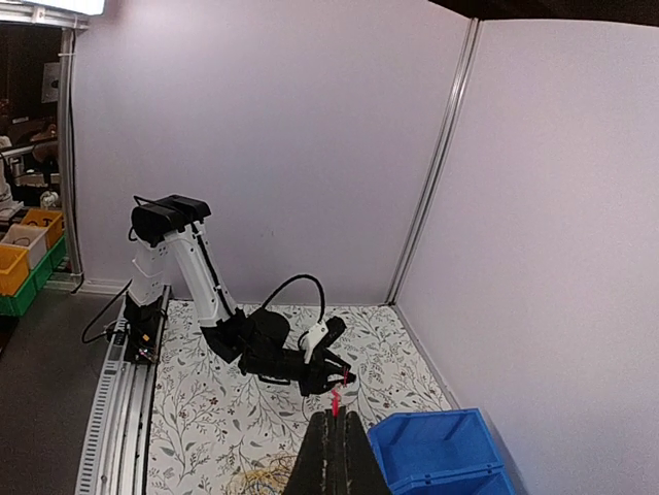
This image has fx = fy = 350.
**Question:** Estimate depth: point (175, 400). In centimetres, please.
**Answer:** 65.2 centimetres.

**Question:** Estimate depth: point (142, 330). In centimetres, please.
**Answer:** 74.4 centimetres.

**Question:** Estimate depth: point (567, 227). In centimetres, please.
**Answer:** 56.5 centimetres.

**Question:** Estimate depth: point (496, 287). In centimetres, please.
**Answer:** 74.3 centimetres.

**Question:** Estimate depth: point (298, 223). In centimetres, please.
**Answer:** 99.0 centimetres.

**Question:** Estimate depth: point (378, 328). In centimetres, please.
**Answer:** 103.6 centimetres.

